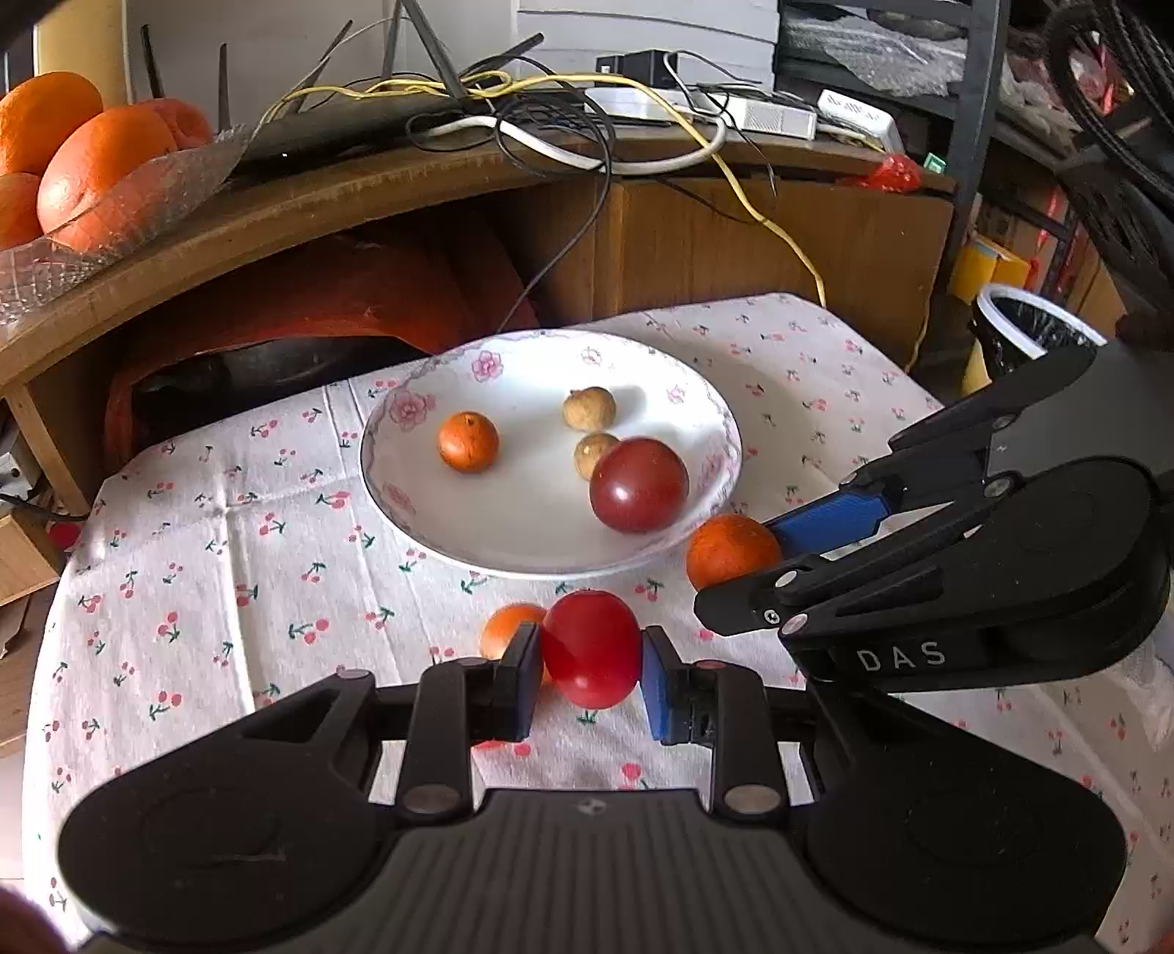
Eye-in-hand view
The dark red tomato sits 22.0 centimeters from the camera.
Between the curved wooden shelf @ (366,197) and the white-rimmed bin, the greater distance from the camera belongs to the white-rimmed bin.
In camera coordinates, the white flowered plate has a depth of 23.6 centimeters.
